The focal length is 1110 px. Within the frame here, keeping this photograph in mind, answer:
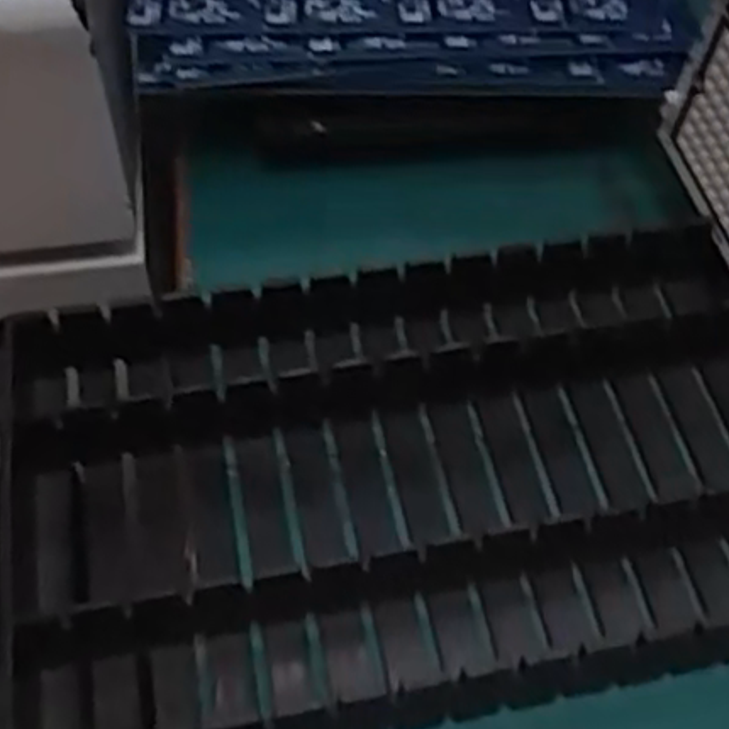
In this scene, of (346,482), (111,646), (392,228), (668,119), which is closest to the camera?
(111,646)

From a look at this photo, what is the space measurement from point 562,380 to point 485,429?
2.9cm

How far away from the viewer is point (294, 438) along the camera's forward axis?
0.347 m

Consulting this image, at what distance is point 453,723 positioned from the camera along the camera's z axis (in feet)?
0.974

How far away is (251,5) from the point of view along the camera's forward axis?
0.410 metres

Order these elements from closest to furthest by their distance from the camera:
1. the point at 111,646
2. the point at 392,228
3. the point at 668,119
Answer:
the point at 111,646, the point at 668,119, the point at 392,228

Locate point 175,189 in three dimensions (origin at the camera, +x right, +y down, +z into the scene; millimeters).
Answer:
(-71, -67, 421)

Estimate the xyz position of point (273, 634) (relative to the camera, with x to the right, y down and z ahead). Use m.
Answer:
(-0.025, 0.076, 0.314)

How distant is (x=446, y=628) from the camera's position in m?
0.326

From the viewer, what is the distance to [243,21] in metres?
0.405

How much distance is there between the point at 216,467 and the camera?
348 millimetres

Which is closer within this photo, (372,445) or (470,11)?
(372,445)

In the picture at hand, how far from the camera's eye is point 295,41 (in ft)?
1.310

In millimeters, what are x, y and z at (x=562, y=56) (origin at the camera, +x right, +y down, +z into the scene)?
(72, -113, 401)

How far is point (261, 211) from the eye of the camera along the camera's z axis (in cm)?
44.4

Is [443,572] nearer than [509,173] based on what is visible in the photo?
Yes

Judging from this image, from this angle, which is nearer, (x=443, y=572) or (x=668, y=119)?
(x=443, y=572)

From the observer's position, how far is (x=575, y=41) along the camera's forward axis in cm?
39.9

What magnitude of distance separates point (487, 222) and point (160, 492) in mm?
175

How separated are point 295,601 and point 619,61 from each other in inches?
9.08

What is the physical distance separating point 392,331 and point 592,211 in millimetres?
108

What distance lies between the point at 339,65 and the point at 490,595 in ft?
0.639
